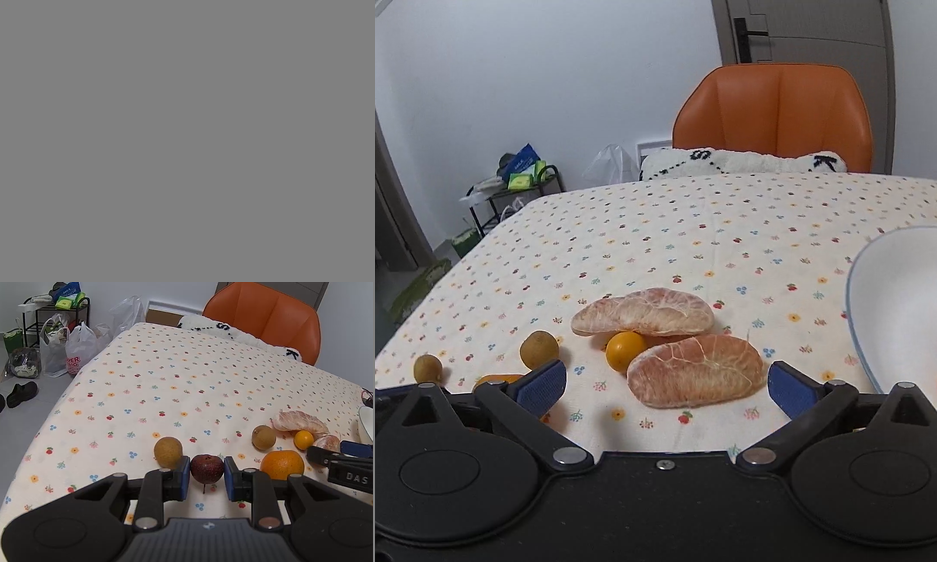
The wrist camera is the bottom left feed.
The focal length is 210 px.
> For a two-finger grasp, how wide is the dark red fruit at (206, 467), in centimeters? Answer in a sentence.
The real-world width of the dark red fruit at (206, 467) is close to 2.4 cm.
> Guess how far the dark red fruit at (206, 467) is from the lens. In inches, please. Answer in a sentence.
The camera sees the dark red fruit at (206, 467) at a depth of 5.7 in.
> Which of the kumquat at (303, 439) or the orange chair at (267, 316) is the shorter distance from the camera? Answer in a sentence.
Comparing the kumquat at (303, 439) with the orange chair at (267, 316), the nearer to the camera is the kumquat.
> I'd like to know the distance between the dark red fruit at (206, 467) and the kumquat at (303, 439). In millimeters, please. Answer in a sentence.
Between the dark red fruit at (206, 467) and the kumquat at (303, 439), the distance is 151 mm.
